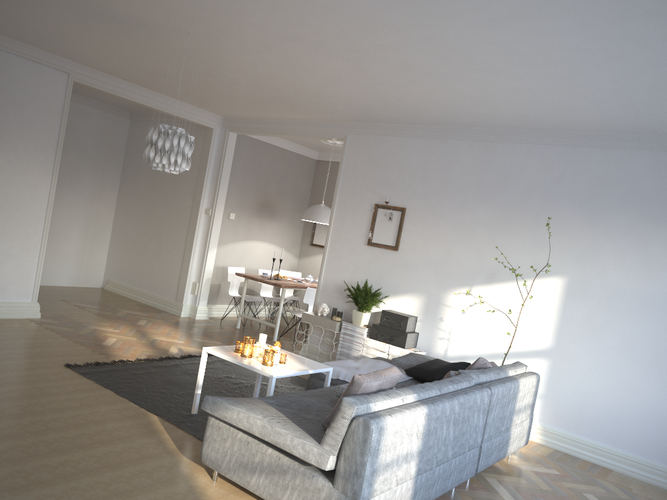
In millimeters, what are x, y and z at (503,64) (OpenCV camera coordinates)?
(1109, -1270, 3773)

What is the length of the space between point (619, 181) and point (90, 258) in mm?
7362

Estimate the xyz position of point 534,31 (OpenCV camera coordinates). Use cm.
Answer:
(110, -125, 316)

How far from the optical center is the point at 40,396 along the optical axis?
4061 mm

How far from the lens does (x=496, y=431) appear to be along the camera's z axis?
13.2 feet

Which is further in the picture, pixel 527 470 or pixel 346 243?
pixel 346 243

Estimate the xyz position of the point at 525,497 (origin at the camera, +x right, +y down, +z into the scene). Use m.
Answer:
(1.28, 1.59, 3.85)

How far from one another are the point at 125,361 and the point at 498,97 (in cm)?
395

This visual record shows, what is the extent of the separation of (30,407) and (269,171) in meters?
5.61

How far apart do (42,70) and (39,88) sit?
190 mm

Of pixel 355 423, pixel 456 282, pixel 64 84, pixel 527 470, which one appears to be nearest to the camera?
pixel 355 423

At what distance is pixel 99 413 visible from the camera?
13.0ft

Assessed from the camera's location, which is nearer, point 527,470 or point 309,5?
point 309,5

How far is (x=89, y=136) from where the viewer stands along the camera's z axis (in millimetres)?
8532

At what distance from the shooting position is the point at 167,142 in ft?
13.8

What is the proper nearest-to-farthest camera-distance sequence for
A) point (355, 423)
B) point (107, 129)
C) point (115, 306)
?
point (355, 423) → point (115, 306) → point (107, 129)

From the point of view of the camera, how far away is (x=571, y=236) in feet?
16.9

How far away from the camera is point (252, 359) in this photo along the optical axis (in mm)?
4155

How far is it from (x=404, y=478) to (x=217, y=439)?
1.03 meters

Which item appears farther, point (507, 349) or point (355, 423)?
point (507, 349)

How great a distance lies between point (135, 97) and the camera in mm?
6819

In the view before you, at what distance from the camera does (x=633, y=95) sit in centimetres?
389

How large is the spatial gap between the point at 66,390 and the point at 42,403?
33 cm
